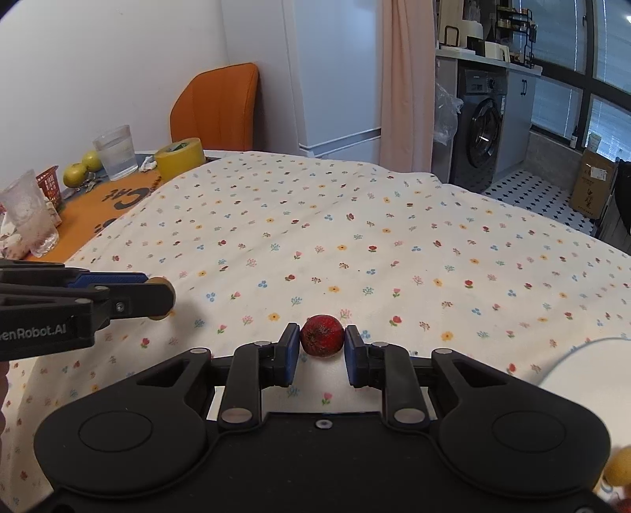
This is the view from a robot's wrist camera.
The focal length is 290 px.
Which is closer to where the photo was taken from, the small red fruit at (322, 336) or the yellow tape roll at (180, 158)?
small red fruit
Between point (370, 308) and point (163, 69), what's closest to the camera?
point (370, 308)
How much farther than point (460, 377) is point (484, 100) from the camera? [centimetres] Digits only.
116.9
How far is the small red fruit at (322, 336) located from the yellow tape roll at (180, 158)? [centimetres] Digits only.
37.1
